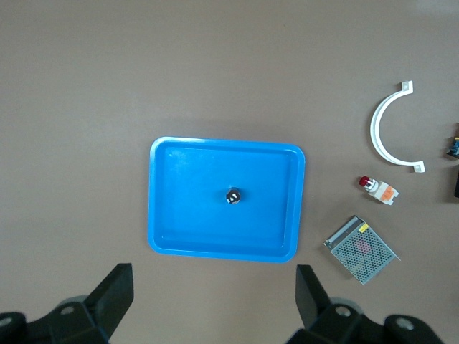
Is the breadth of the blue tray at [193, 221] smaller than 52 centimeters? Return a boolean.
true
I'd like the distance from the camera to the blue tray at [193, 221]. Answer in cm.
It's 64.0 centimeters away.
